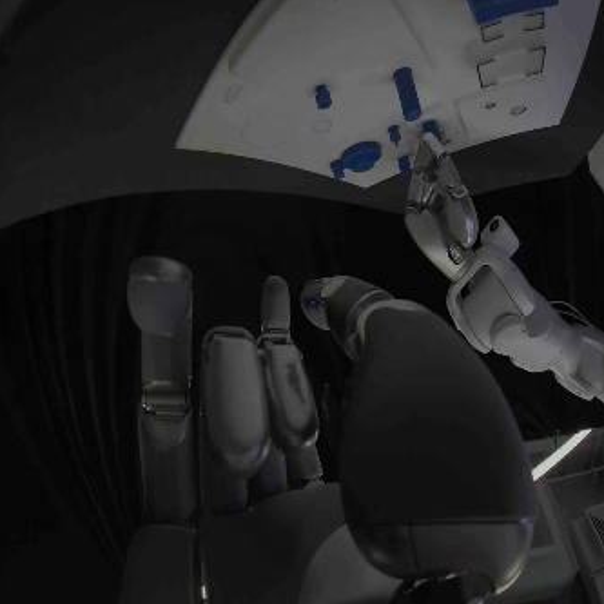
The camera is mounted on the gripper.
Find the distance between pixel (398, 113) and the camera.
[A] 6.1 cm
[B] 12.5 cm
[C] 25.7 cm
[C] 25.7 cm
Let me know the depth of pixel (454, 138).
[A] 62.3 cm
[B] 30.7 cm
[B] 30.7 cm
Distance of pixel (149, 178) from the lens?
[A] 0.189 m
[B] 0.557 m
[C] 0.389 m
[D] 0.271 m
[D] 0.271 m
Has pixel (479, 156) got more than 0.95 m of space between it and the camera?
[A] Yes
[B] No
[B] No
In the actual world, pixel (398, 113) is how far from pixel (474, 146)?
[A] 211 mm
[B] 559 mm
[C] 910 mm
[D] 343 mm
[A] 211 mm
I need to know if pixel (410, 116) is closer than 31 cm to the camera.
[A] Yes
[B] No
[A] Yes
